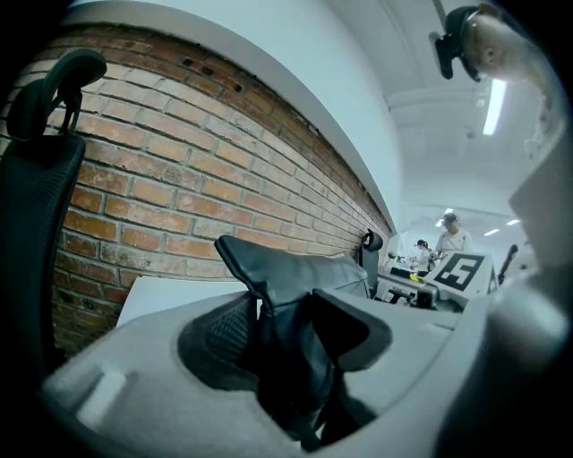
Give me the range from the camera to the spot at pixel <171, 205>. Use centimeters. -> 28.0 cm
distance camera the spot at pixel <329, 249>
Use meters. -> 0.777 m
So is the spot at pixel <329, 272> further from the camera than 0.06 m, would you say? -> yep
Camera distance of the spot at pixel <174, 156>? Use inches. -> 10.3 in
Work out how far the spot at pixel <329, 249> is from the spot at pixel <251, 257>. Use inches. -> 29.4 in
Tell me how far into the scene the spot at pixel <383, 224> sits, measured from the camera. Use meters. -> 1.663 m
